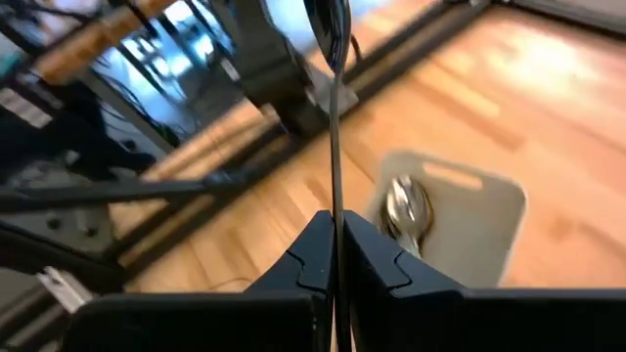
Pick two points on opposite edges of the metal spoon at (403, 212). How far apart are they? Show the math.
Actual size ≈ 5.5 cm
Opposite edges: (381, 206), (432, 222)
Size in the image = √((432 - 381)² + (222 - 206)²) = 53 px
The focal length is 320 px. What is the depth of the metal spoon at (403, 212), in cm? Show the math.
Distance from the camera = focal length × actual size / size in the image = 320 × 5.5 / 53 = 33.2 cm
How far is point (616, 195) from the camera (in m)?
0.311
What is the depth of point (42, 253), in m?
0.363
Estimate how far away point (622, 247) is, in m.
0.287
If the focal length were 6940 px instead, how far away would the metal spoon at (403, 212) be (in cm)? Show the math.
Distance from the camera = focal length × actual size / size in the image = 6940 × 5.5 / 53 = 720.2 cm
